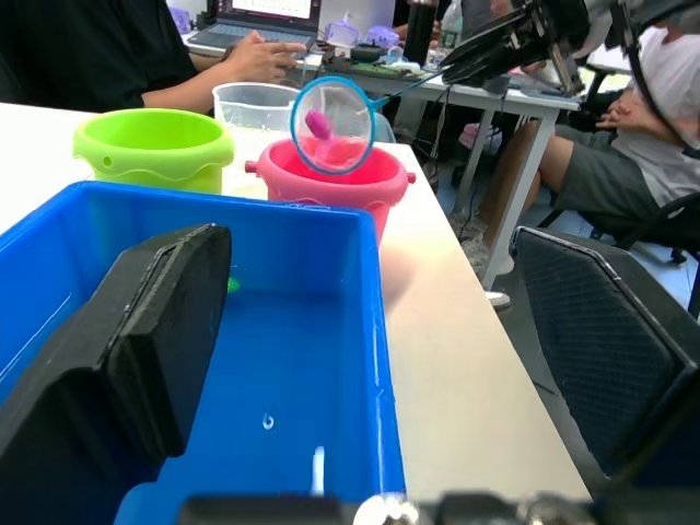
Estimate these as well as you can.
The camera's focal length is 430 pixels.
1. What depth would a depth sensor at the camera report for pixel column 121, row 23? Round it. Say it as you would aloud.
Eighty-two centimetres
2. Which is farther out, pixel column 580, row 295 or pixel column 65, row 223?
Pixel column 65, row 223
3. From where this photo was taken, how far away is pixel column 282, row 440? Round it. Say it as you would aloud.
Twenty-one centimetres
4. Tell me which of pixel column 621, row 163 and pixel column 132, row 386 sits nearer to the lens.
Pixel column 132, row 386
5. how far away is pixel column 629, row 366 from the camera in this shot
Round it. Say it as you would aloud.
Six centimetres
